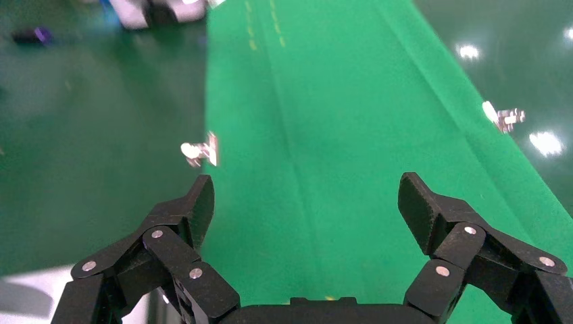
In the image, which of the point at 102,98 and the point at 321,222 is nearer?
the point at 321,222

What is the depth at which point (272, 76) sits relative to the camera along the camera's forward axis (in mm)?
694

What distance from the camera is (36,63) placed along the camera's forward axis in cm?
181.7

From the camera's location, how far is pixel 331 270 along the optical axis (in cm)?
44.5

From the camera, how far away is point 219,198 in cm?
53.2

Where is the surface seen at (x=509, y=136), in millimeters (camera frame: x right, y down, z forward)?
(405, -53, 535)

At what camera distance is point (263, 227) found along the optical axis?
49.4 cm

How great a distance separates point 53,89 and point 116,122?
55.9cm

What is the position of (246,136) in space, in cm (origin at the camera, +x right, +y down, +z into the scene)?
(-8.6, -5.8, 60.1)

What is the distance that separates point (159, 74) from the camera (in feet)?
5.448

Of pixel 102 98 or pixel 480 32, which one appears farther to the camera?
pixel 102 98

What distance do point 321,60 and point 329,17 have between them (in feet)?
0.575

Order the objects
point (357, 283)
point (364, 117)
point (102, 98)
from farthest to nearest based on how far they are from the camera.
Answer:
point (102, 98) → point (364, 117) → point (357, 283)

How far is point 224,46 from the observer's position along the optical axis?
0.779 meters

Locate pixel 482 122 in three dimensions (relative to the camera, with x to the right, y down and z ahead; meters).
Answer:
(0.370, -0.082, 0.559)

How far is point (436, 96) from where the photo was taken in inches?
23.98

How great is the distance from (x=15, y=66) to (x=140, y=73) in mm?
879

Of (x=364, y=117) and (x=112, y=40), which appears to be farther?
(x=112, y=40)

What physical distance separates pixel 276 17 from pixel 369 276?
721mm

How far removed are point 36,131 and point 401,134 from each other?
178.3 cm

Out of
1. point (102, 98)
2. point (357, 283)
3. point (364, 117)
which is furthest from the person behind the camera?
point (102, 98)

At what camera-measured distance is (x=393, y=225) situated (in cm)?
47.3

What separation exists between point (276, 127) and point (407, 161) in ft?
0.855
